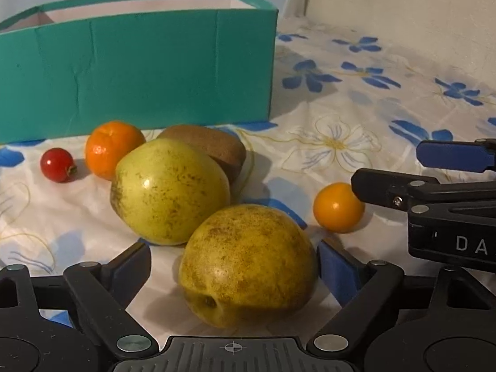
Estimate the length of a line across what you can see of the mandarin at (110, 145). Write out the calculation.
Physical span ≈ 4.4 cm
Edges: (89, 170), (129, 124)
Span in the image = √((129 - 89)² + (170 - 124)²) = 61 px
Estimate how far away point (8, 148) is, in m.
0.269
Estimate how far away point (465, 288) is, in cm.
7.3
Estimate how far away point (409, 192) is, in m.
0.134
